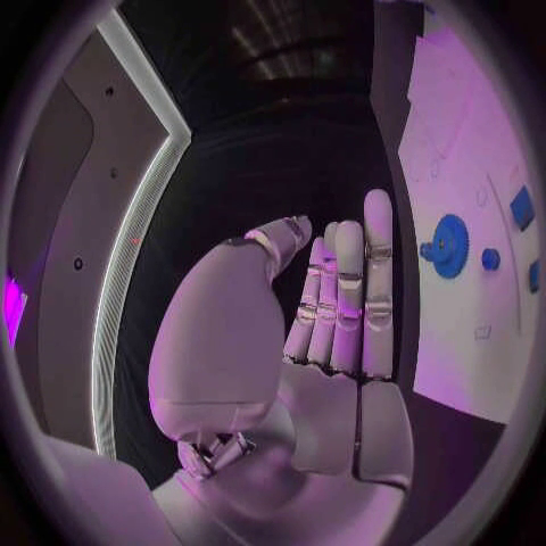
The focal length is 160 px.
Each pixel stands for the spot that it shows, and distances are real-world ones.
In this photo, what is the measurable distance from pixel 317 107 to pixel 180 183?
1123 millimetres

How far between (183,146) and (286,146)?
1.06 m

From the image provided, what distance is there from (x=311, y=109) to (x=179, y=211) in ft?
3.52

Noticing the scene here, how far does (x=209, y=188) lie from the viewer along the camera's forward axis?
35.23 inches

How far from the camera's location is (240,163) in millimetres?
864

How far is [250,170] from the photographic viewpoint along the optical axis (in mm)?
822

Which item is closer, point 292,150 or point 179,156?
point 292,150

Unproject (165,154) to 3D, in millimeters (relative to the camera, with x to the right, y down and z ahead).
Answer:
(-995, -870, 1037)

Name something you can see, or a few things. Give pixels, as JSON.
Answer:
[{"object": "blue gear", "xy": [449, 243]}]

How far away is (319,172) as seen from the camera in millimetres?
680

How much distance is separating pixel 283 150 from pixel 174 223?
2.686 feet

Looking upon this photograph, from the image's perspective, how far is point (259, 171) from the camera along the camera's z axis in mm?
798

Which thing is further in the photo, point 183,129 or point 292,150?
point 183,129

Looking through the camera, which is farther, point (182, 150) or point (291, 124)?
point (182, 150)

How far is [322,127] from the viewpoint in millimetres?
744

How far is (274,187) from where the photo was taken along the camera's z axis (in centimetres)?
74.0

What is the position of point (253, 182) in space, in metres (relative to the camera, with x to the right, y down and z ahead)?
(-0.123, -0.402, 0.792)

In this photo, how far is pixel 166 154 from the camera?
104.4 cm
